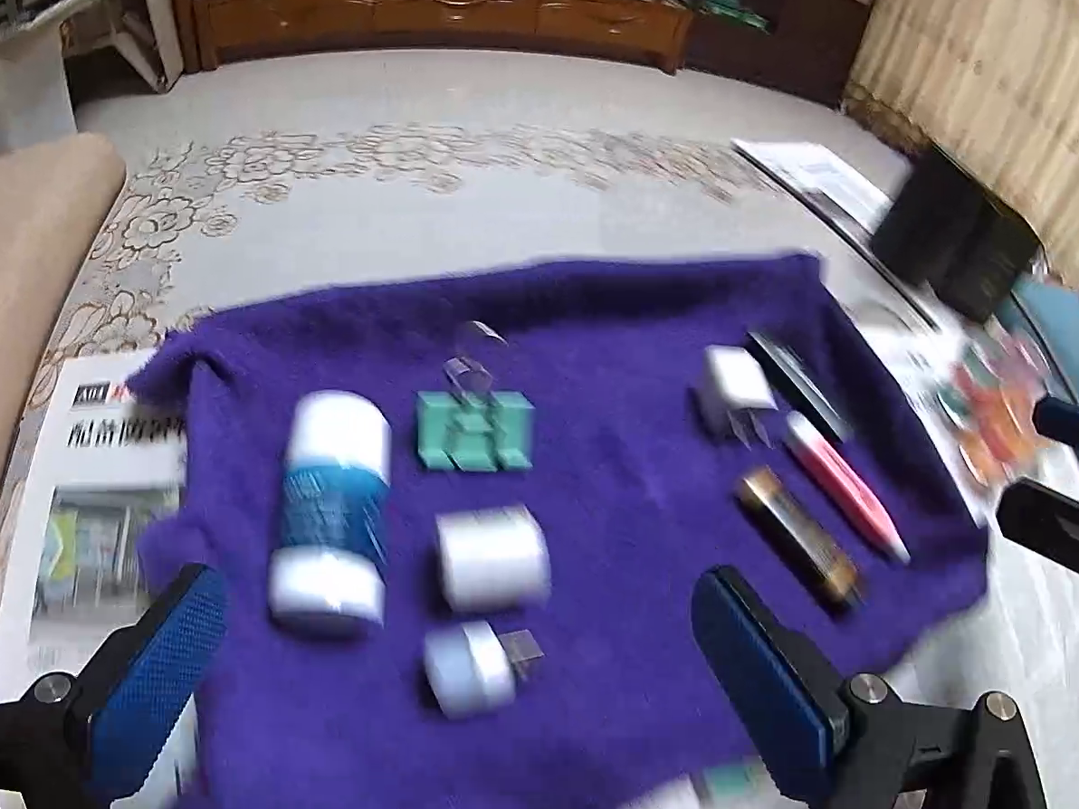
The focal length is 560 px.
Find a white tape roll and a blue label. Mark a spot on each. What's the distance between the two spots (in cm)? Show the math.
White tape roll: pixel (491, 559), depth ≈ 17.0 cm
Blue label: pixel (332, 510), depth ≈ 16.8 cm
Offset across the image ≈ 5.2 cm
Depth offset = 17.0 − 16.8 = 0.2 cm
Distance = √(offset across the image² + depth offset²) = √(5.2² + 0.2²) = 5.2 cm
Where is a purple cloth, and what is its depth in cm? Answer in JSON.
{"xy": [632, 506], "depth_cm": 21.3}
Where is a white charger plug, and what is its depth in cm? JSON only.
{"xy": [736, 393], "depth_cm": 22.2}
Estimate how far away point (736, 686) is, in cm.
8.2
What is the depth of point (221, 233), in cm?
30.8
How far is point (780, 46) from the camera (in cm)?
174.5
